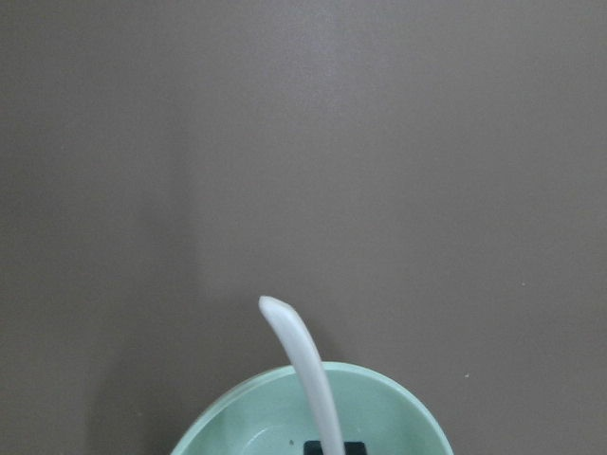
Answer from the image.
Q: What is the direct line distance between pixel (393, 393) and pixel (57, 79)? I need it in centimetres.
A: 21.7 centimetres.
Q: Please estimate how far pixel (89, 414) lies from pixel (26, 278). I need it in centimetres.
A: 6.9 centimetres.
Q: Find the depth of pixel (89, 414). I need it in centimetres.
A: 20.3 centimetres.
